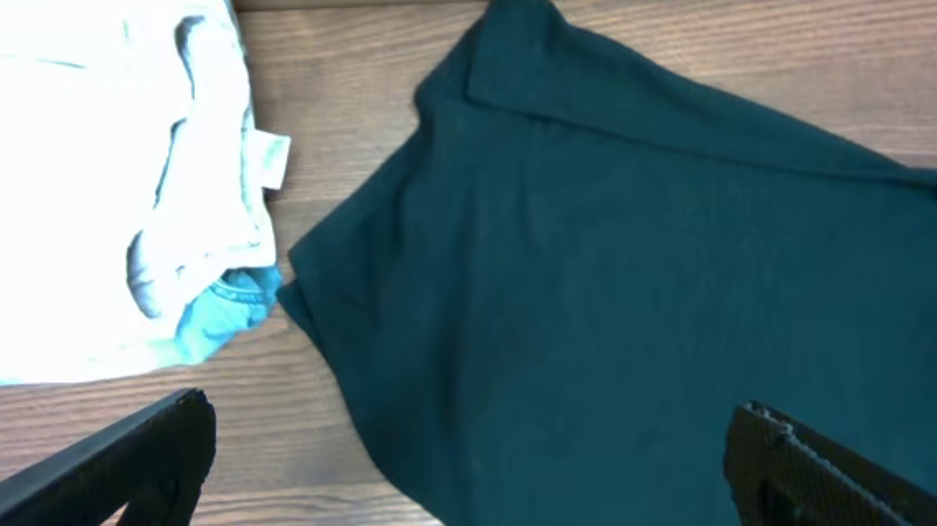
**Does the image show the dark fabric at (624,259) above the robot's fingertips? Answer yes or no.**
Yes

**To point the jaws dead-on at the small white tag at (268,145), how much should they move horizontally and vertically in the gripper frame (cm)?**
left: 14.0 and down: 3.7

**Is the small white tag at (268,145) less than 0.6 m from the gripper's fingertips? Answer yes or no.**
Yes

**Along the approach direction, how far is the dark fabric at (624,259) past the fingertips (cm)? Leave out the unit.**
30.3

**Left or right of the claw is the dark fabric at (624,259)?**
right

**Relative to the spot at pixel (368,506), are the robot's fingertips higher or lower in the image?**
Higher

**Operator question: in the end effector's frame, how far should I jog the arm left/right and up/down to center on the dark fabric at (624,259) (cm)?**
right: 12.0 and down: 13.7

